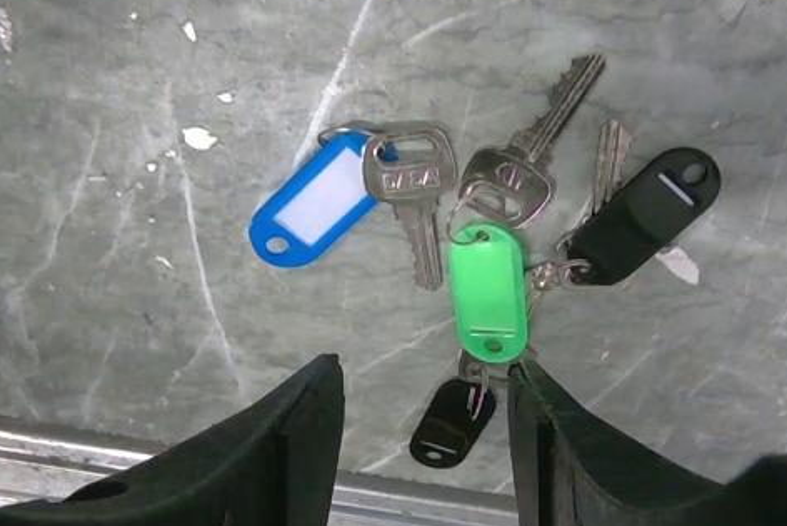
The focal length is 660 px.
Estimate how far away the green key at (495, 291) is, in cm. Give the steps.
Real size ≈ 2.2 cm
Opposite edges: (453, 295), (524, 290)
Size in the image = √((524 − 453)² + (295 − 290)²) = 71 px
Depth = focal length × real size / size in the image = 660 × 2.2 / 71 = 20.5 cm
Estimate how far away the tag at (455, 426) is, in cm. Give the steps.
Real size ≈ 2.1 cm
Opposite edges: (427, 411), (477, 438)
Size in the image = √((477 − 427)² + (438 − 411)²) = 57 px
Depth = focal length × real size / size in the image = 660 × 2.1 / 57 = 24.3 cm
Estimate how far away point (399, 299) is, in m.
0.209
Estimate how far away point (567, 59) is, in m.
0.161
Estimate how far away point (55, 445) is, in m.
0.266
